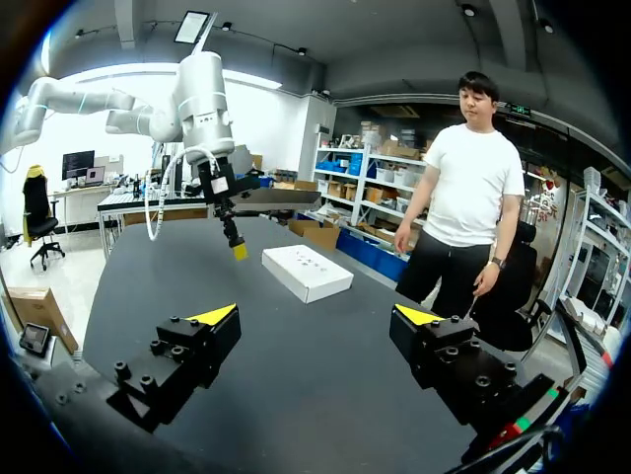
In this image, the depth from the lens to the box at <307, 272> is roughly 0.47 meters.
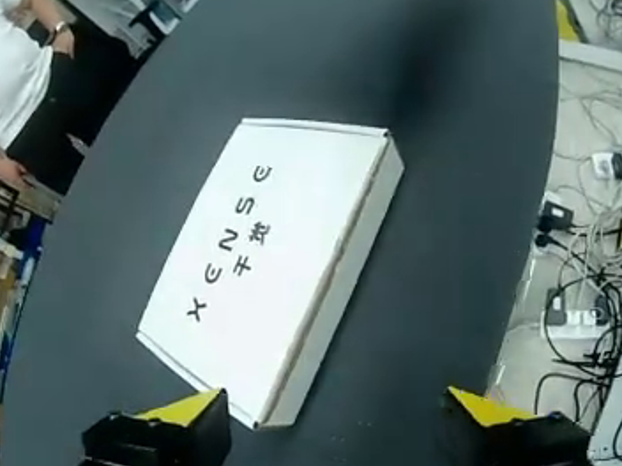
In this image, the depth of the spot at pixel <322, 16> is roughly 0.41 meters.
